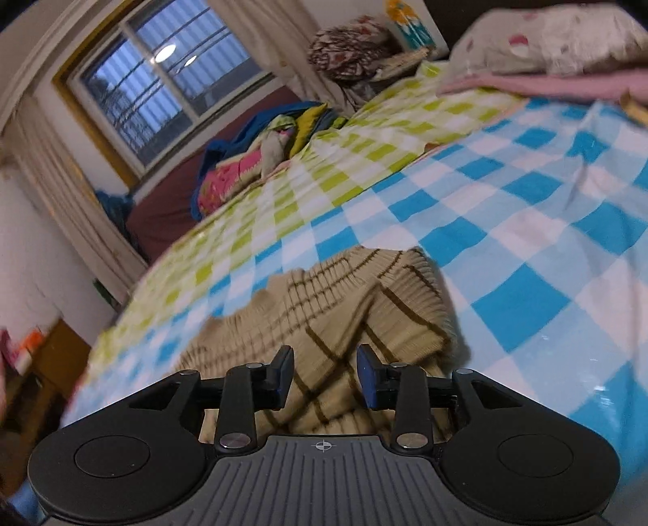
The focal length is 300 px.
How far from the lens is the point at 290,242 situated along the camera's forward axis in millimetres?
468

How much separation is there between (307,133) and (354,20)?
847 mm

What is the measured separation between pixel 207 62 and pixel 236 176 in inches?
47.53

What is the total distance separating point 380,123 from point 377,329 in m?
0.690

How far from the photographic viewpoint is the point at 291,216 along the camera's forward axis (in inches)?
21.73

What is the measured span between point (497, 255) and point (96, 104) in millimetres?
2936

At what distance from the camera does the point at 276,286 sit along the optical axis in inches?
14.09

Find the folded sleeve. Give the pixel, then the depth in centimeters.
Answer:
(364, 308), 20.9 centimeters

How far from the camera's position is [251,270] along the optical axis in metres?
0.477

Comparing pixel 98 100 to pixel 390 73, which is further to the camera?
pixel 98 100

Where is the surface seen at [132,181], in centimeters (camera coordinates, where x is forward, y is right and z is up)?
(198.5, -154.6, 79.4)

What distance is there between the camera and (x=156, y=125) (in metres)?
1.918

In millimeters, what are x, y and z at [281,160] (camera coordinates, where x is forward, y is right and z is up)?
(1481, -227, 626)

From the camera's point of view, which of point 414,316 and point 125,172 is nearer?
point 414,316

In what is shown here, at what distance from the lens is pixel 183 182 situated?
183.3cm

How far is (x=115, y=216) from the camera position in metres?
1.926

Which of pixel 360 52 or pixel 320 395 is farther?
pixel 360 52

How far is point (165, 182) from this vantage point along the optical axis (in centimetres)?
187.3

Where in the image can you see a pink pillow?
(546,45)
